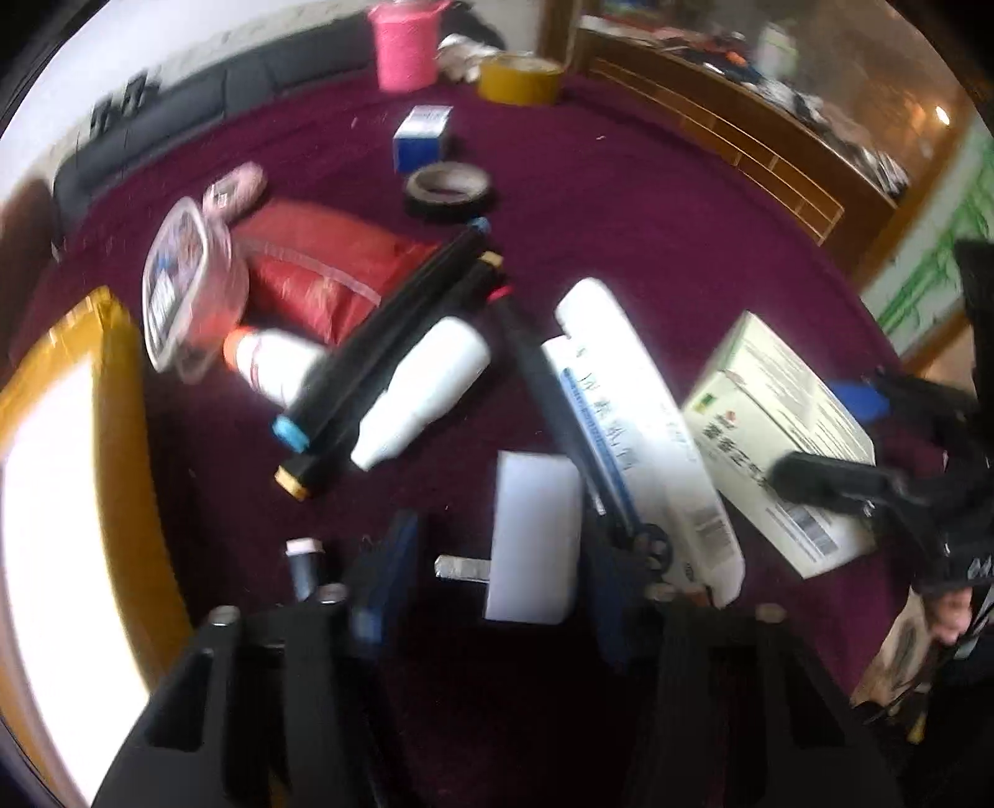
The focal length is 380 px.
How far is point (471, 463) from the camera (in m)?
0.149
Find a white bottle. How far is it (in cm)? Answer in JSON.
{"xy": [423, 391], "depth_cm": 14.2}
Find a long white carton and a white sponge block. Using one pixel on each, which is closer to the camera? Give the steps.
Long white carton: pixel (645, 423), depth ≈ 12.8 cm
White sponge block: pixel (535, 534), depth ≈ 9.8 cm
Depths: 9.8 < 12.8
Closer: white sponge block
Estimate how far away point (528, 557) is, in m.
0.095
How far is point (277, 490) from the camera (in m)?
0.135
